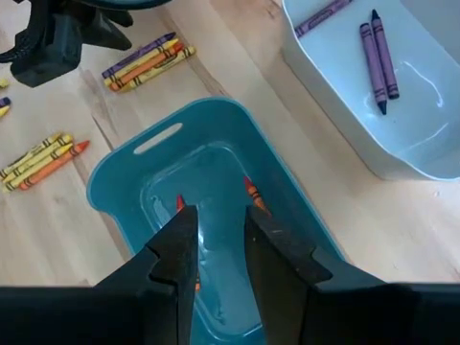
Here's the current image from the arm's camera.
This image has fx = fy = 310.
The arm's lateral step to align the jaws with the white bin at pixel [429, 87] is 207 mm right.
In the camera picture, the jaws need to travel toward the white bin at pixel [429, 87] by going up.
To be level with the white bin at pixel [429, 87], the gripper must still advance 201 mm.
